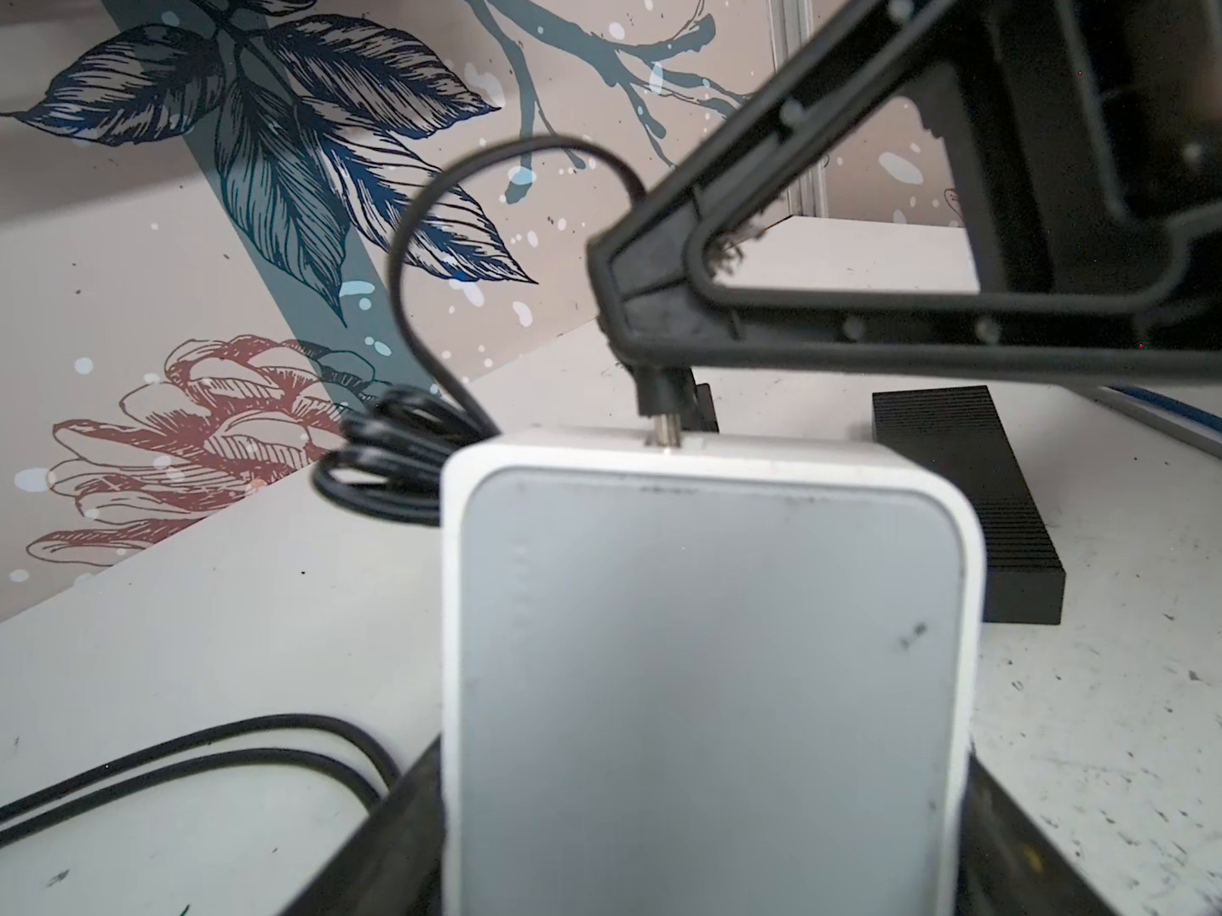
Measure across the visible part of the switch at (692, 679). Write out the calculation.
Actual span ≈ 6.8 cm
Endpoints: (442, 679), (974, 679)
Span in pixels = 974 - 442 = 532 px
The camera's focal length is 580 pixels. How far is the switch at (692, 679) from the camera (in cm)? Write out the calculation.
Depth = focal length * actual span / span in pixels = 580 * 6.8 / 532 = 7.4 cm
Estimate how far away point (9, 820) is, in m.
0.261
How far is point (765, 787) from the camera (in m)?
0.072
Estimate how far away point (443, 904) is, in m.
0.078
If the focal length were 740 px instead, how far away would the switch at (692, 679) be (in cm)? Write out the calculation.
Depth = focal length * actual span / span in pixels = 740 * 6.8 / 532 = 9.5 cm
